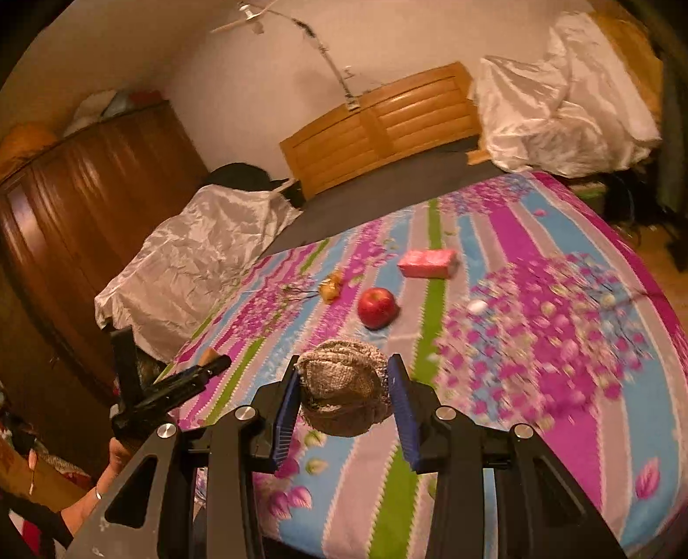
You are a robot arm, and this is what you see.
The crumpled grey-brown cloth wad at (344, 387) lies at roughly 4.1 in from the camera.
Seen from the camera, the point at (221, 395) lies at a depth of 22.2 in.
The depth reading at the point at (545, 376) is 10.1 in.
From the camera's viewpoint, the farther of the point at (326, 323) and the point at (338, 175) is the point at (338, 175).
